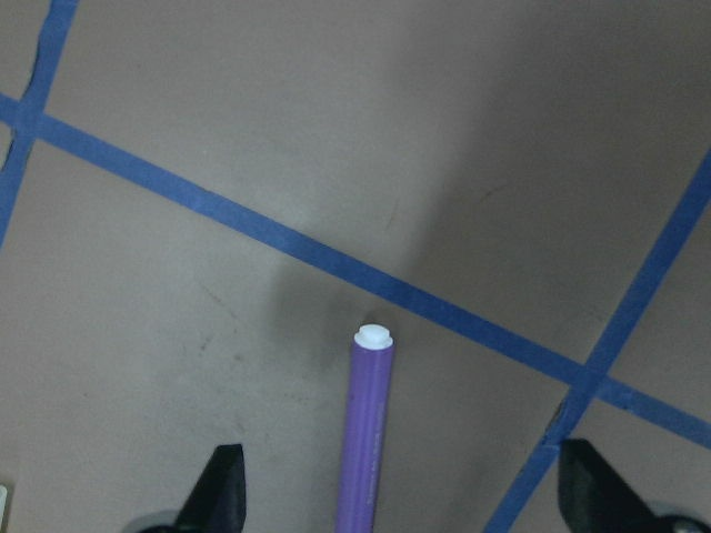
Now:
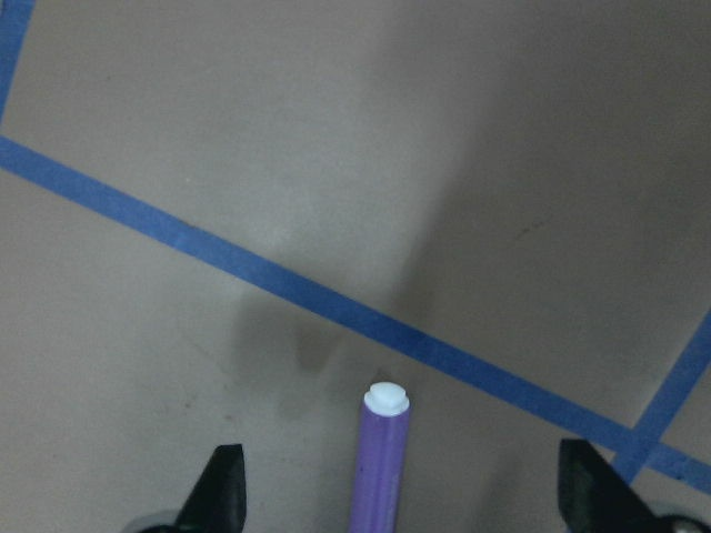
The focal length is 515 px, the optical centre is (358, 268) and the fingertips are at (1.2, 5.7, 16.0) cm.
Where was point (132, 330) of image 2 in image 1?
[156, 281]
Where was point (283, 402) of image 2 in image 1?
[286, 343]
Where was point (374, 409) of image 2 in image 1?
[363, 345]
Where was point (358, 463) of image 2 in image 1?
[350, 393]
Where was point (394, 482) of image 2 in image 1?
[381, 408]
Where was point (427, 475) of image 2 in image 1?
[408, 405]
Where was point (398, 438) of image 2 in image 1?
[383, 369]
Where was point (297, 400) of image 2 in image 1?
[298, 341]
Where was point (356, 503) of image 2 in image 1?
[348, 429]
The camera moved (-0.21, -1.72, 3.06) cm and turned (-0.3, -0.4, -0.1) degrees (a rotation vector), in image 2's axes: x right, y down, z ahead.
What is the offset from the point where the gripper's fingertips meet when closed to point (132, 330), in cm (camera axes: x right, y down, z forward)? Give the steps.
In image 1: (156, 281)
Lens distortion: small
With the camera's turn undone = (156, 281) rotated by (0.3, 0.4, 0.1) degrees = (160, 278)
Parallax in y = 278 − 330 = -52 px
Pixels from centre = 278 − 268 = 10 px
Depth = (focal length × move down − pixels from centre × move ahead) / parallax = (515 × (-1.72) − 10 × 3.06) / (-52) = (-885.8 − 30.6) / (-52) = -916.4 / (-52) = 17.6 cm
Right of the camera = (x − centre x) × depth / focal length = (132 − 358) × 17.6 / 515 = -7.7 cm
Down from the camera = (y − centre y) × depth / focal length = (330 − 268) × 17.6 / 515 = 2.1 cm
From the fingertips = (right, down, depth) − fingertips = (-7.7, 2.1, 17.6) − (1.2, 5.7, 16.0) = (-8.9, -3.6, 1.6) cm
Would the fingertips close on that exact spot? no
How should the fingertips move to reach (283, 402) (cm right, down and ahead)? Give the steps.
In image 1: (286, 343)
Lens distortion: small
With the camera's turn undone = (286, 343) rotated by (0.3, 0.4, 0.1) degrees = (290, 340)
Parallax in y = 340 − 402 = -62 px
Pixels from centre = 340 − 268 = 72 px
Depth = (focal length × move down − pixels from centre × move ahead) / parallax = (515 × (-1.72) − 72 × 3.06) / (-62) = (-885.8 − 220.32) / (-62) = -1106.12 / (-62) = 17.8 cm
Right of the camera = (x − centre x) × depth / focal length = (283 − 358) × 17.8 / 515 = -2.6 cm
Down from the camera = (y − centre y) × depth / focal length = (402 − 268) × 17.8 / 515 = 4.6 cm
From the fingertips = (right, down, depth) − fingertips = (-2.6, 4.6, 17.8) − (1.2, 5.7, 16.0) = (-3.8, -1.1, 1.8) cm
Would the fingertips close on that exact spot? no
